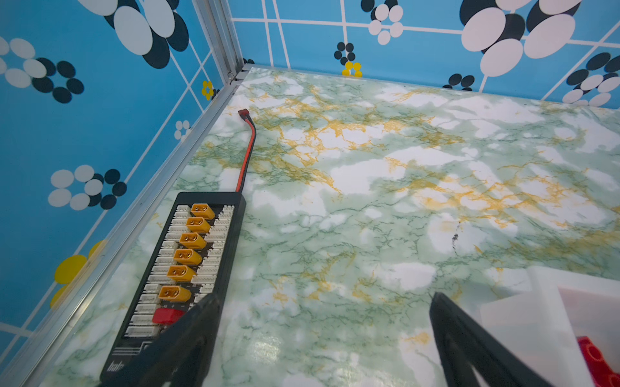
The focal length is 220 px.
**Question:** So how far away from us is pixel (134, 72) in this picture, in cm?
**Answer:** 26.8

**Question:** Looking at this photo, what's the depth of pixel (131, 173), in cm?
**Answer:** 28.5

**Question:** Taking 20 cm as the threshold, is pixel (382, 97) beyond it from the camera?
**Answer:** yep

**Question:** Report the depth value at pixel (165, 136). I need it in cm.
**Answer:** 32.4

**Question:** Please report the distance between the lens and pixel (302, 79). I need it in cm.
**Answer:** 37.5

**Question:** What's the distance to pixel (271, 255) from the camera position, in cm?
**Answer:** 21.3

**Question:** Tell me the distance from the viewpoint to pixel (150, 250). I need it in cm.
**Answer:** 21.3

